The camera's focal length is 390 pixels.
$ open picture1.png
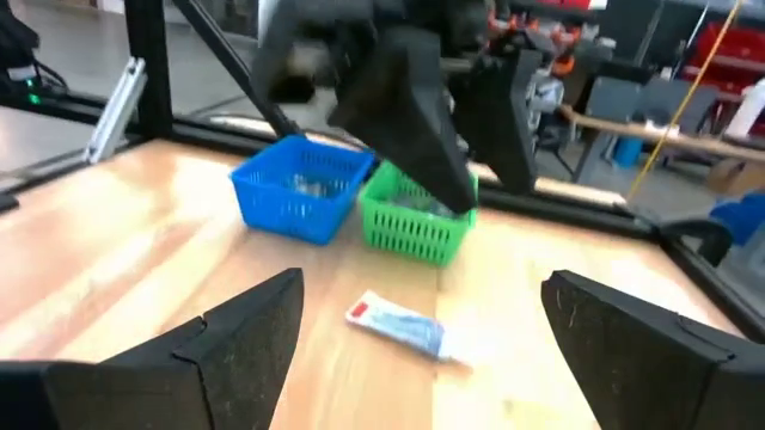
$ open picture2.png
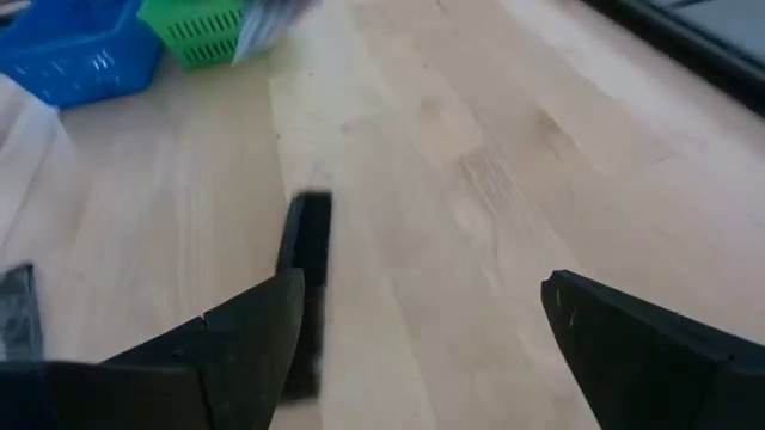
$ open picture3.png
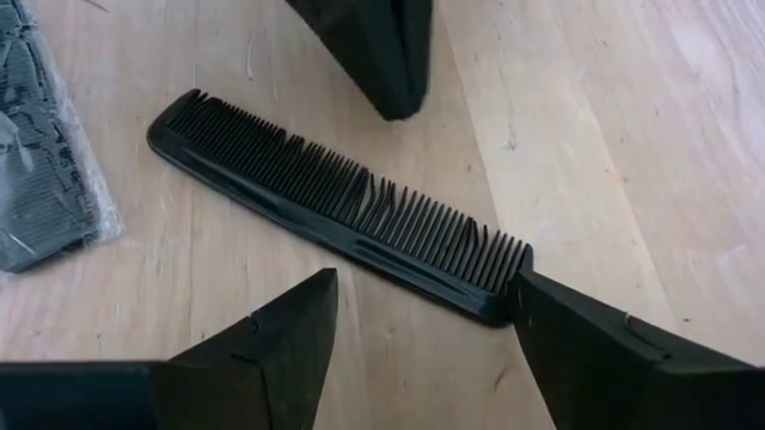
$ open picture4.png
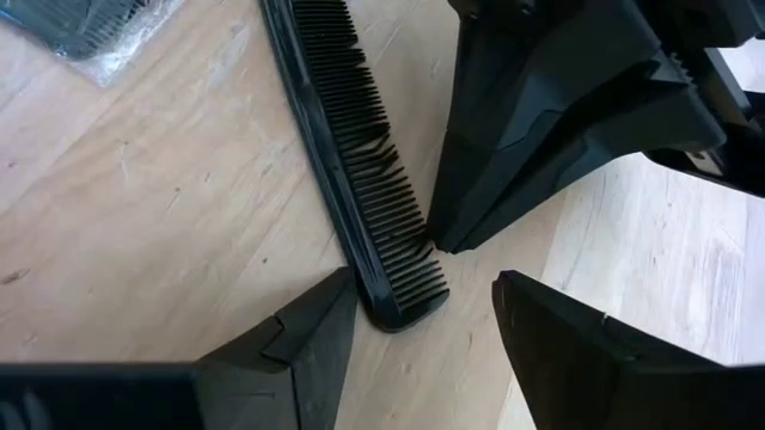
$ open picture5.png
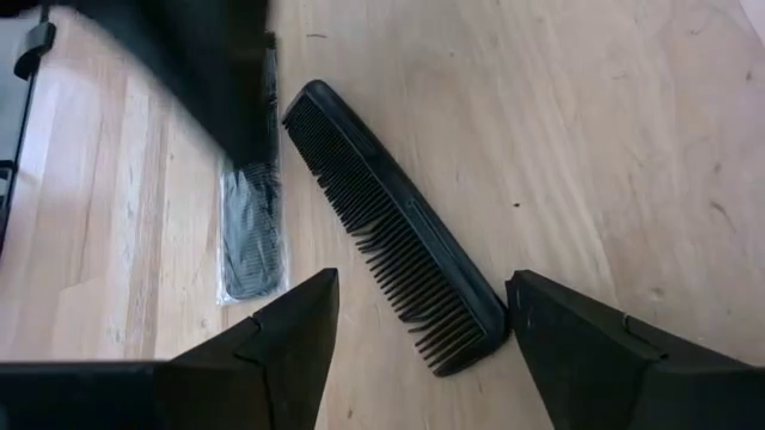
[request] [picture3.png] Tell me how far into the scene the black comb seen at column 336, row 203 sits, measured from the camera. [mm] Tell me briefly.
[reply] Somewhere near 121 mm.
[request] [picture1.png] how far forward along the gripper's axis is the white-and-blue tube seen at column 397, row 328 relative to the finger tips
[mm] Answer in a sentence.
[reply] It's 150 mm.
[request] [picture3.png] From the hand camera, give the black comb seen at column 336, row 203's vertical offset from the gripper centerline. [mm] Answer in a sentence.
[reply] Move 17 mm up.
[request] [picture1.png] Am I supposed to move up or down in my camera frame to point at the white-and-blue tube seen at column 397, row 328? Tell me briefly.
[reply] Down from the camera's view.
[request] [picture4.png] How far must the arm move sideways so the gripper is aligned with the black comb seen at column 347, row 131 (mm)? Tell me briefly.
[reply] Best guess: 22 mm left.
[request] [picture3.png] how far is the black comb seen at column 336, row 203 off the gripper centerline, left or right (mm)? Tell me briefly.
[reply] About 26 mm left.
